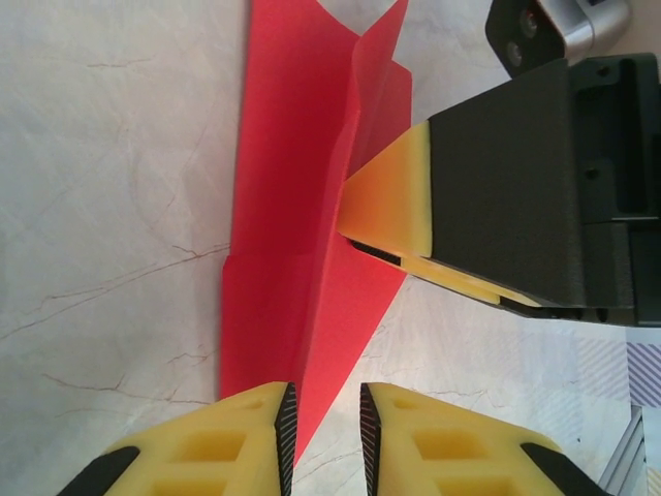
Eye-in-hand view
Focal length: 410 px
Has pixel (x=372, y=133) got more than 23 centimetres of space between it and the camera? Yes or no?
No

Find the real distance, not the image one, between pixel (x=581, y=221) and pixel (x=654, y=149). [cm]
Roughly 2.6 centimetres

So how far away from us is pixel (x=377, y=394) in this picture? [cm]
Roughly 8.1 centimetres

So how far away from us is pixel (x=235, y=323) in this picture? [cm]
Roughly 12.2 centimetres

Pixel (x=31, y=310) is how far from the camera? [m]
Roughly 0.088 metres

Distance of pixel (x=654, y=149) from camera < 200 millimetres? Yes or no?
Yes

